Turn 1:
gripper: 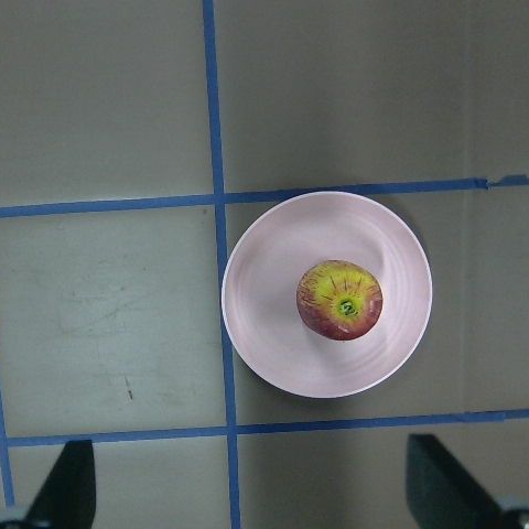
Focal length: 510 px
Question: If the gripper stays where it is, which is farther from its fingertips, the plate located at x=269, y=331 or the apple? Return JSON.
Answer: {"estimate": "plate"}

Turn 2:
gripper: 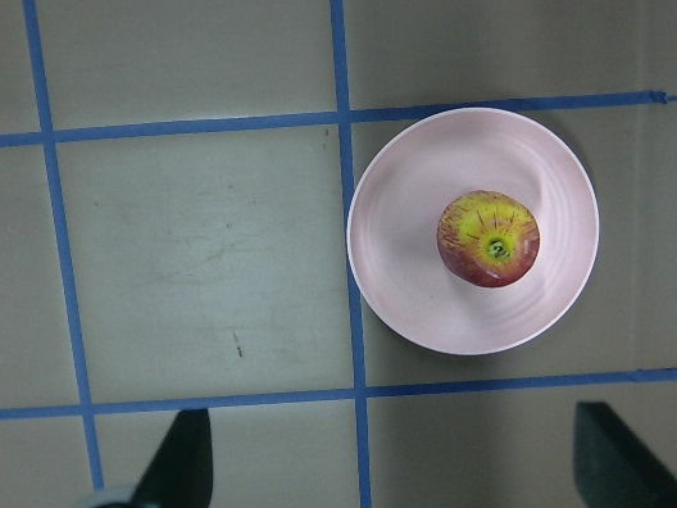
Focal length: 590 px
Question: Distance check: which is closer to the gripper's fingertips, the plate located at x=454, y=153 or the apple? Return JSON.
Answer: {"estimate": "apple"}

